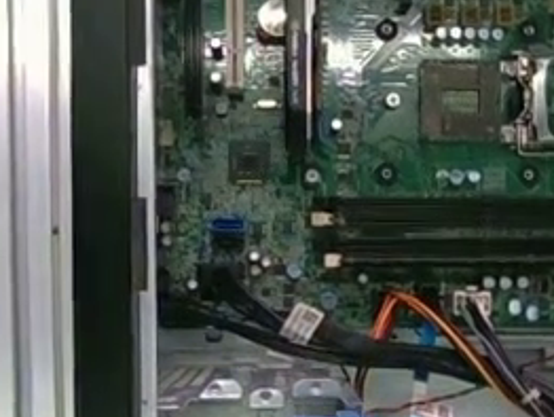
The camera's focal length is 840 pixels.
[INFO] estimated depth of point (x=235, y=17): 44 centimetres
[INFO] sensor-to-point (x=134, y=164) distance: 29 centimetres
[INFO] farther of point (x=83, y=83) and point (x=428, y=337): point (x=428, y=337)
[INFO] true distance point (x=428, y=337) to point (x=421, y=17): 17 centimetres
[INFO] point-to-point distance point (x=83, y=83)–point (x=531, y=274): 25 centimetres
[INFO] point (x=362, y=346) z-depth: 37 centimetres
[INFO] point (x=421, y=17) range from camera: 45 centimetres
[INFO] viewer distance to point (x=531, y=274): 43 centimetres
